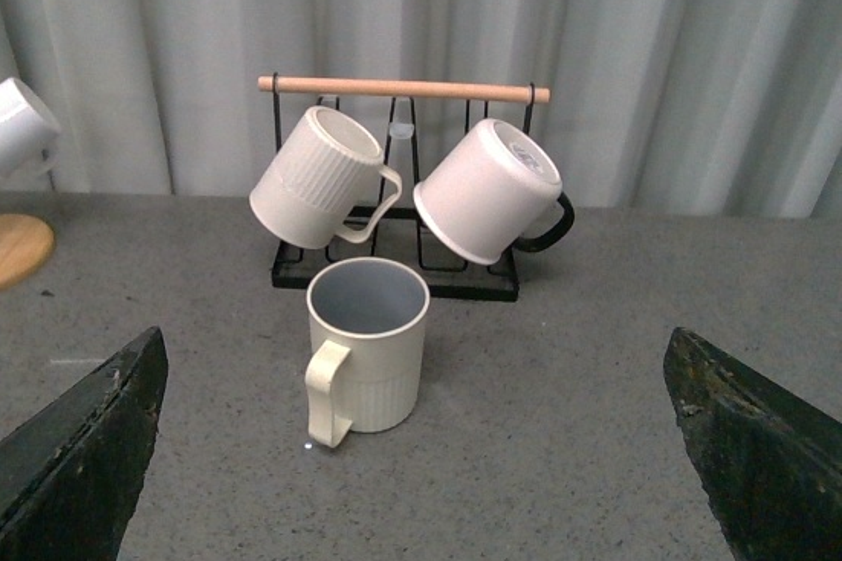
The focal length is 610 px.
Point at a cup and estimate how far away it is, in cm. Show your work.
Pixel: (369, 300)
Endpoints: (365, 432), (368, 258)
Size in pixels = √((368 − 365)² + (432 − 258)²) = 174 px
Physical size ≈ 12.1 cm
Depth = focal length × physical size / size in pixels = 610 × 12.1 / 174 = 42.4 cm
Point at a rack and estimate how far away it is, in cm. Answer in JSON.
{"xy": [402, 237], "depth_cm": 63.5}
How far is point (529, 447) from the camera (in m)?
0.417
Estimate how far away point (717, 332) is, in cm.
51.6
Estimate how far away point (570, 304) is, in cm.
54.6
